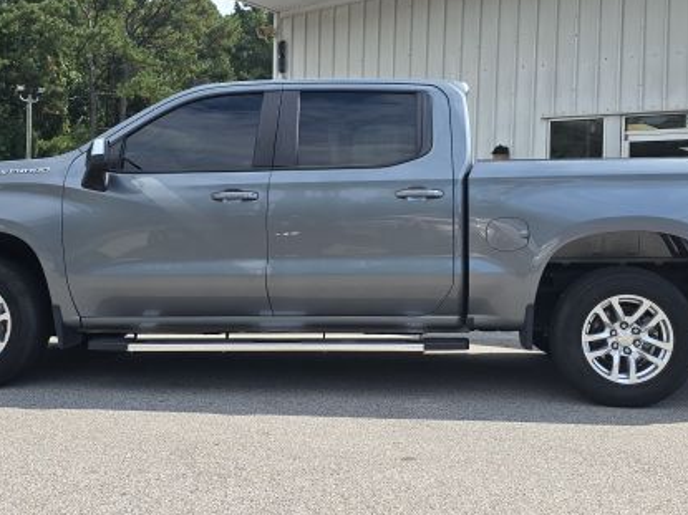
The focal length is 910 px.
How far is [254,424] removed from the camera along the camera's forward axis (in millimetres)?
5076

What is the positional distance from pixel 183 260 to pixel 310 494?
2241 mm

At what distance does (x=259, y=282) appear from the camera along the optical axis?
569cm

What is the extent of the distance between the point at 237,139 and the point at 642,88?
313 inches

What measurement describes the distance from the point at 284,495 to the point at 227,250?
2151 mm

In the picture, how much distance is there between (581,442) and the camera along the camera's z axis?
15.6 ft

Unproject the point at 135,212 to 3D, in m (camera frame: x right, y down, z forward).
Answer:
(-1.32, -0.28, 5.72)

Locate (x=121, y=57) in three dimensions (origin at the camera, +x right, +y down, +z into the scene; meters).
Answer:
(-11.89, -10.74, 48.34)

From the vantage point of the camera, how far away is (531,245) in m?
5.53

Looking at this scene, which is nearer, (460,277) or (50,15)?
(460,277)

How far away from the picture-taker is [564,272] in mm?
5794

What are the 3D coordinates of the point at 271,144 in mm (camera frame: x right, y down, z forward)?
(-470, -727, 5826)

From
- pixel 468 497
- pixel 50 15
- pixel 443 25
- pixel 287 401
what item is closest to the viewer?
pixel 468 497

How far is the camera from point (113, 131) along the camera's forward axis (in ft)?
19.2

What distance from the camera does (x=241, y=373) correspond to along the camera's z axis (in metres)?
6.56

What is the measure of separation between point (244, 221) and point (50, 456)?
74.6 inches

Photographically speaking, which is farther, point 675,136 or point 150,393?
point 675,136

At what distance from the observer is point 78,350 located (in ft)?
24.5

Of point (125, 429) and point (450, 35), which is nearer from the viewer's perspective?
point (125, 429)

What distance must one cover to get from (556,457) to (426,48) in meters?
10.6

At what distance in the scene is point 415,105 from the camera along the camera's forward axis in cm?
587

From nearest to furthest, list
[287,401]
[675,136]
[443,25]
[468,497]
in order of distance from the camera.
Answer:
[468,497] < [287,401] < [675,136] < [443,25]

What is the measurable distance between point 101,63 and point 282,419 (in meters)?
47.7
